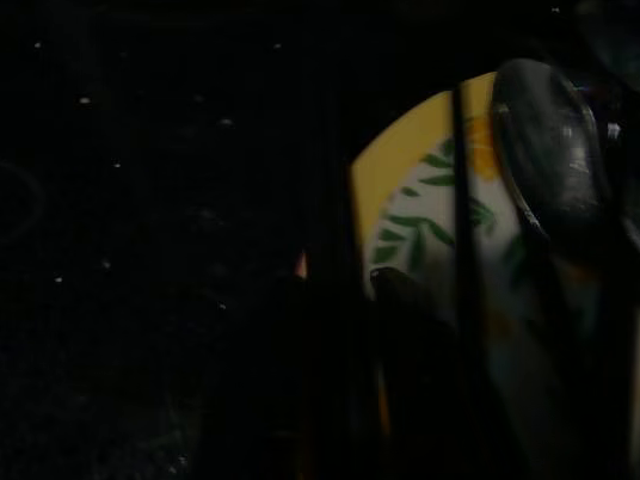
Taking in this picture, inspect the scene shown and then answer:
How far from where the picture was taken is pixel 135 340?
12.6cm

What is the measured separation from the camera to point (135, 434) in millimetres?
114

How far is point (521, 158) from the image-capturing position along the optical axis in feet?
0.426

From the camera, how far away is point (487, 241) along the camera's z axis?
12.4cm

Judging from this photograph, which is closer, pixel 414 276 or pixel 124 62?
pixel 414 276

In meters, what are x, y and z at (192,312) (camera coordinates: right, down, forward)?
(-0.034, 0.019, 0.130)

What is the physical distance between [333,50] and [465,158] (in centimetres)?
8.1

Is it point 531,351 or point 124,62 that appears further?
point 124,62

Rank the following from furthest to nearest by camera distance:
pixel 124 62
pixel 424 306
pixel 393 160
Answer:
pixel 124 62, pixel 393 160, pixel 424 306

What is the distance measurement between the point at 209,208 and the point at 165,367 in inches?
1.93

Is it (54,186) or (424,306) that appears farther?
(54,186)

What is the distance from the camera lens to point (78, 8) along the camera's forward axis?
0.672 ft

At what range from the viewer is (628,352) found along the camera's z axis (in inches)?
4.23

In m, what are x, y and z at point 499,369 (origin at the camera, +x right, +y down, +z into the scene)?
(0.040, 0.029, 0.109)

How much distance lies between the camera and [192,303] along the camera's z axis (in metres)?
0.131

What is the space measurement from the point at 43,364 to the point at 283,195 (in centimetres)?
7.9

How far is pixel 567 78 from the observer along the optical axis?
14.1 cm

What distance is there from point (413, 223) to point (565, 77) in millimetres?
64

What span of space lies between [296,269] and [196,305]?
0.029 m

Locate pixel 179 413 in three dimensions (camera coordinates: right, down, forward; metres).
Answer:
(-0.033, 0.041, 0.116)

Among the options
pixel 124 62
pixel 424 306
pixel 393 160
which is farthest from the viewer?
pixel 124 62

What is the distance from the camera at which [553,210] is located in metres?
0.124

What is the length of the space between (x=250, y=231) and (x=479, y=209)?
2.53 inches
